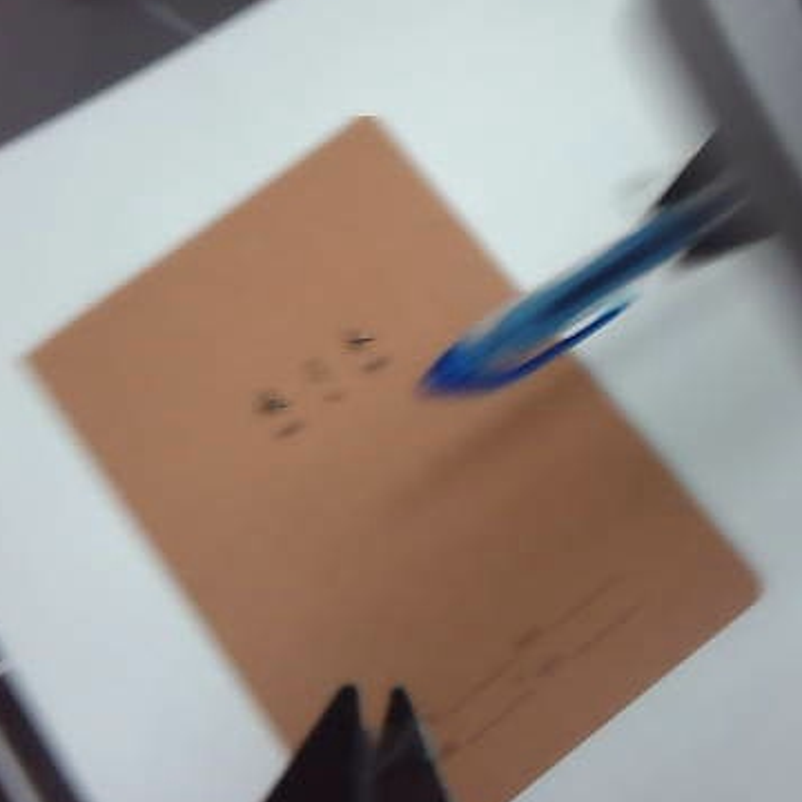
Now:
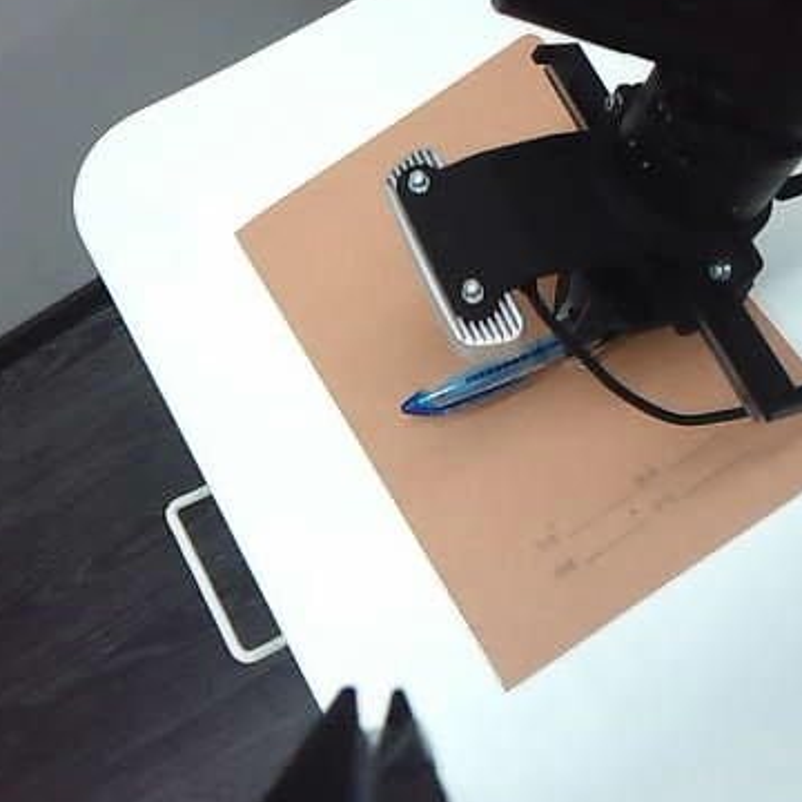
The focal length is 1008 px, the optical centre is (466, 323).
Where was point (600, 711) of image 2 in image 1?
out of view
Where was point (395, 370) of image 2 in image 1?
[234, 521]
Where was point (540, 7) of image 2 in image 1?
moved
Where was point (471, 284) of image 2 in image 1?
moved
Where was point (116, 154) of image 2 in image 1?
out of view
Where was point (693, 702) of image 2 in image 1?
out of view
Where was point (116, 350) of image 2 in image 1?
out of view
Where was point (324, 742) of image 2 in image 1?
on the gripper
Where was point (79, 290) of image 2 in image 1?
out of view
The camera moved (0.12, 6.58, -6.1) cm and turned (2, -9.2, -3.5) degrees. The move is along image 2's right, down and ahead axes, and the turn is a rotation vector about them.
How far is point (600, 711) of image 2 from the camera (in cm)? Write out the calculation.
Match in image 1: out of view, so can't triangulate
Depth ≈ 40.5 cm
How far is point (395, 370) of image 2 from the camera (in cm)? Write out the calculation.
Match in image 1: (234, 521)
Lens distortion: small
Without the rotation = (234, 521) rotated by (-2, 9.2, 3.5) degrees = (386, 543)
Disparity in y = 543 - 370 = 173 px
Pixels from centre = 543 - 323 = 220 px
Depth = (focal length × move down - pixels from centre × move ahead) / disparity = (1008 × 6.58 - 220 × (-6.1)) / 173 = (6632.64 - (-1342)) / 173 = 7974.64 / 173 = 46.1 cm
